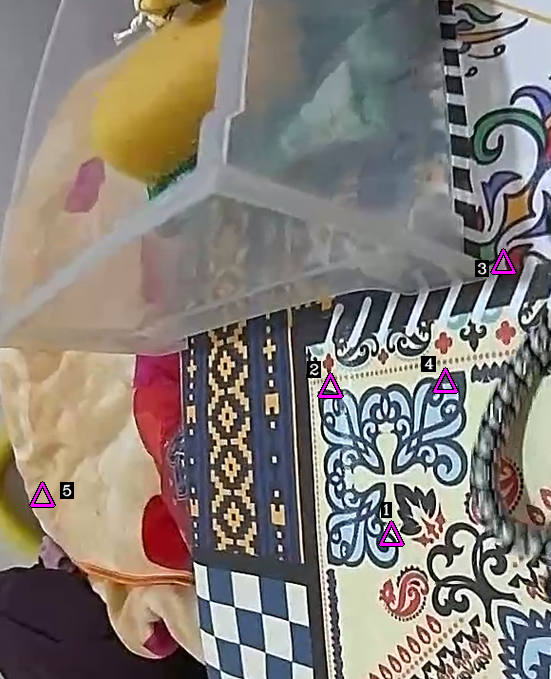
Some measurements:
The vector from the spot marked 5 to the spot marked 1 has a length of 68.6 cm.
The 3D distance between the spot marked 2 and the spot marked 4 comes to 4.1 cm.
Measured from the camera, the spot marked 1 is 14.9 cm away.
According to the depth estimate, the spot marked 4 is 14.0 cm from the camera.
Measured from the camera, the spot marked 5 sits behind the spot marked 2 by 54.9 cm.
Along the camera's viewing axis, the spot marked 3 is 13.0 cm out.
